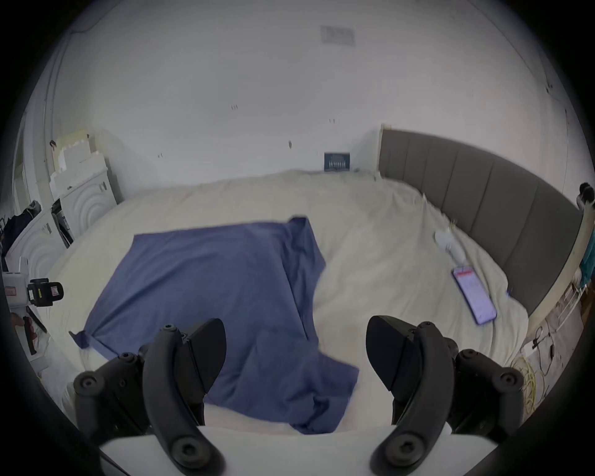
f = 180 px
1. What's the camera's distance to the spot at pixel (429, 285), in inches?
I'd estimate 12.3 in.
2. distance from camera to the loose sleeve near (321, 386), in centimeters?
Approximately 18.3 cm.
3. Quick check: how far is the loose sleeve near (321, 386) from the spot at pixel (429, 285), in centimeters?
It's about 30.7 cm.
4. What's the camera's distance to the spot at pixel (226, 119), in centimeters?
The spot at pixel (226, 119) sits about 89.4 cm away.
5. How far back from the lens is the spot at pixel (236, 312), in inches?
11.4 in.
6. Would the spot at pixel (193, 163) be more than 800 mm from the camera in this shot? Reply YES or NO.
YES
